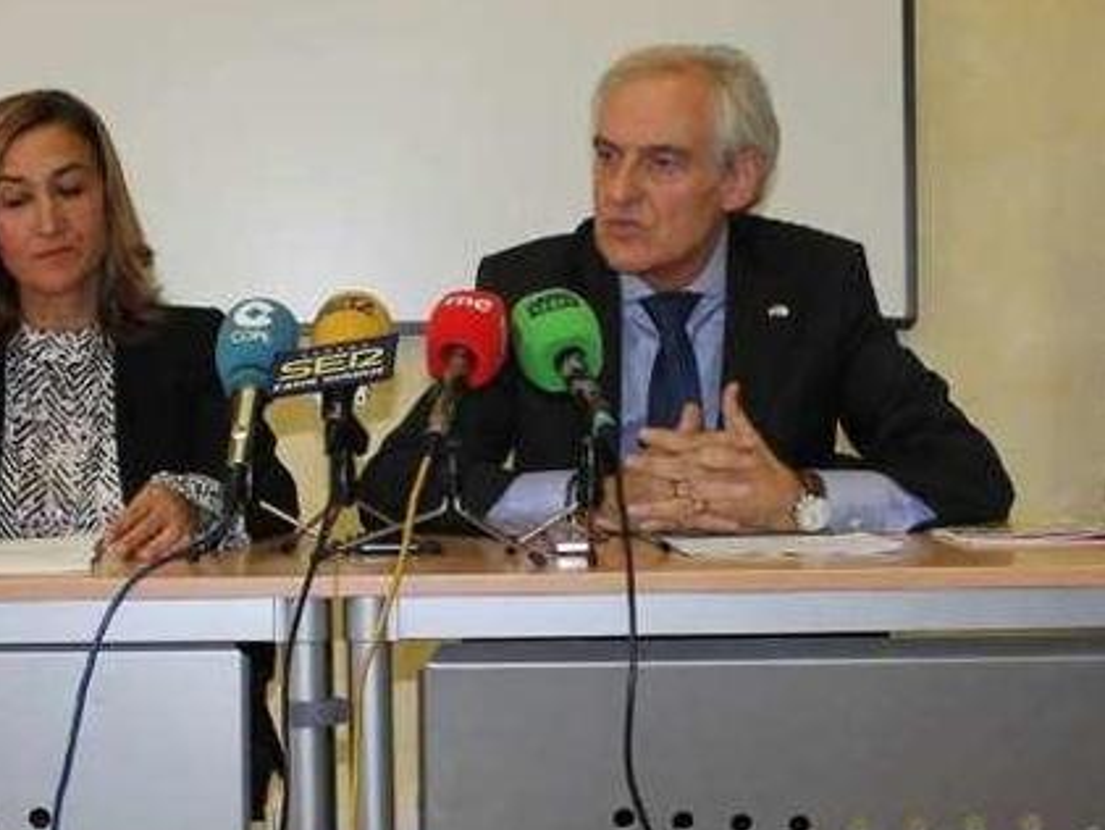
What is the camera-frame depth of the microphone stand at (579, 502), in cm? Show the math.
Edges: (612, 421), (529, 557)
Real size across the line of sight ≈ 14.0 cm
Apparent size = sqrt((612 - 529)^2 + (557 - 421)^2) = 159 px
Focal length ≈ 2020 px
Depth = focal length * real size / apparent size = 2020 * 14.0 / 159 = 177.9 cm
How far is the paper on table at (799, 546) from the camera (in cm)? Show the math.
Edges: (667, 550), (908, 544)
Real size across the line of sight ≈ 21.9 cm
Apparent size = sqrt((908 - 667)^2 + (550 - 544)^2) = 241 px
Depth = focal length * real size / apparent size = 2020 * 21.9 / 241 = 183.6 cm
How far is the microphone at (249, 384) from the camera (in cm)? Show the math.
Edges: (288, 307), (227, 506)
Real size across the line of sight ≈ 18.1 cm
Apparent size = sqrt((288 - 227)^2 + (506 - 307)^2) = 208 px
Depth = focal length * real size / apparent size = 2020 * 18.1 / 208 = 175.8 cm
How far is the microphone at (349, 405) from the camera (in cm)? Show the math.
Edges: (381, 299), (330, 501)
Real size across the line of sight ≈ 17.6 cm
Apparent size = sqrt((381 - 330)^2 + (501 - 299)^2) = 208 px
Depth = focal length * real size / apparent size = 2020 * 17.6 / 208 = 170.9 cm
